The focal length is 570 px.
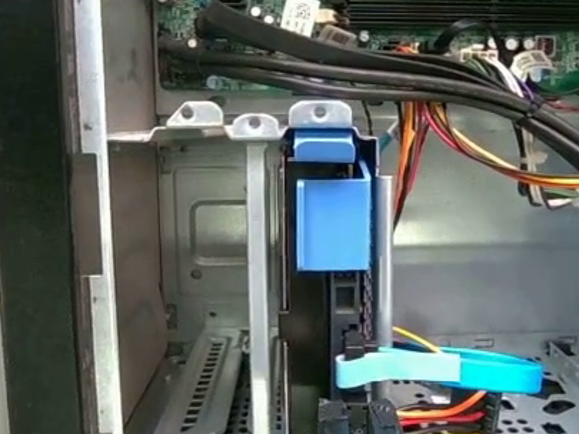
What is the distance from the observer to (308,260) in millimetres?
161

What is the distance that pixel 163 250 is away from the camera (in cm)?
31.9

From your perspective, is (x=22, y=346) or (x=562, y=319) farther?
(x=562, y=319)

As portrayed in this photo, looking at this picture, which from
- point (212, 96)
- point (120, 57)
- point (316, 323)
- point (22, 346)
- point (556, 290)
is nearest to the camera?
point (22, 346)

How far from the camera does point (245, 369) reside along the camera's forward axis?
279 mm

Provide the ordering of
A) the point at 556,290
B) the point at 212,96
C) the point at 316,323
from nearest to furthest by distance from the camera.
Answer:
the point at 316,323 < the point at 212,96 < the point at 556,290

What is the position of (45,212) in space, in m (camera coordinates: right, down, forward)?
(-0.060, -0.001, 0.143)

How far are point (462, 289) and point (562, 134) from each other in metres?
0.125

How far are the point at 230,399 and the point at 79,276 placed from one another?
4.60 inches

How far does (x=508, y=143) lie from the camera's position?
0.311 meters

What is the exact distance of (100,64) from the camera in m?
0.145

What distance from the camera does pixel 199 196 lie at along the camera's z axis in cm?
31.5

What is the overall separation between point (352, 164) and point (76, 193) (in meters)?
0.077

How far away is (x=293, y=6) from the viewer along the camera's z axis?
21.8cm

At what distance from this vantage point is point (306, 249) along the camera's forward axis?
0.161m

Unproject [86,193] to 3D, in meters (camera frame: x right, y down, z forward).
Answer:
(-0.052, -0.006, 0.150)

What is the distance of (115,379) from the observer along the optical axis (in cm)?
15.8

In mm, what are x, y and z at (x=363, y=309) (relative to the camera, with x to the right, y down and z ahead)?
(23, 28, 171)

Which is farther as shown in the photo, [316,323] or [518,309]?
[518,309]

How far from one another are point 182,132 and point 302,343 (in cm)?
7.1

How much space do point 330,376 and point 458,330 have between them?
0.597ft

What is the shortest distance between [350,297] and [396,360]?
0.074 feet

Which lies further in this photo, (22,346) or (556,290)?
(556,290)
